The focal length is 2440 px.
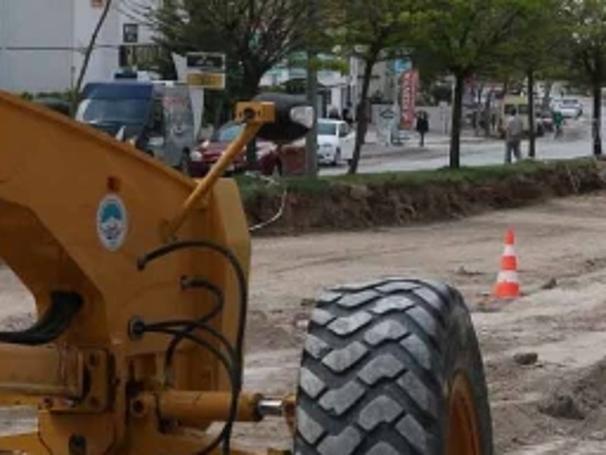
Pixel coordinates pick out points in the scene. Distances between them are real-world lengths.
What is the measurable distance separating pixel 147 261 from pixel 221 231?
1.31 feet

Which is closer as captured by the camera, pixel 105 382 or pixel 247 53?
pixel 105 382

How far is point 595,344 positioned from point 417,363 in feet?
41.9

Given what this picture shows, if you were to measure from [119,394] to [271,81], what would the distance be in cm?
5352

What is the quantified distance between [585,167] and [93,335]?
42350 millimetres

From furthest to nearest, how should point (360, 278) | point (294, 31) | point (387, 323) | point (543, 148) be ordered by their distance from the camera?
point (543, 148) → point (294, 31) → point (360, 278) → point (387, 323)

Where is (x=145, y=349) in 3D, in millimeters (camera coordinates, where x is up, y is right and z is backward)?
(-395, -509, -7920)

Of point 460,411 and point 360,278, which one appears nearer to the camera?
point 460,411

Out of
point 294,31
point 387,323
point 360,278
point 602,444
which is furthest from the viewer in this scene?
point 294,31

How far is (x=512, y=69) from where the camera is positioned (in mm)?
46451

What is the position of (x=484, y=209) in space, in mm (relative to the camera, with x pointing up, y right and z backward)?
(304, 3098, -41716)

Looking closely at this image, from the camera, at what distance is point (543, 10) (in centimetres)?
4555

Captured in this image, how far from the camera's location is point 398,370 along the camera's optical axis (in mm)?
7282

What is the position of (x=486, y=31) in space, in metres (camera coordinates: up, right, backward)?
(3.56, 3.35, -44.54)

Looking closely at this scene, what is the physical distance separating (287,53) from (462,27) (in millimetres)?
5298

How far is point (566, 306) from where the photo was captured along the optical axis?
932 inches

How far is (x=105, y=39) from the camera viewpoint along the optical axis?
5840 centimetres

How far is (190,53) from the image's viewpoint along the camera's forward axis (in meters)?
41.4

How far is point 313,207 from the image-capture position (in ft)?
117

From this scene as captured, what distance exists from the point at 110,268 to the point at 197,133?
32647 mm

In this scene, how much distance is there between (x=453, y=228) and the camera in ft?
122

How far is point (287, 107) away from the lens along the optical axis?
8114 millimetres

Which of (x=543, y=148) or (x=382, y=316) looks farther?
(x=543, y=148)
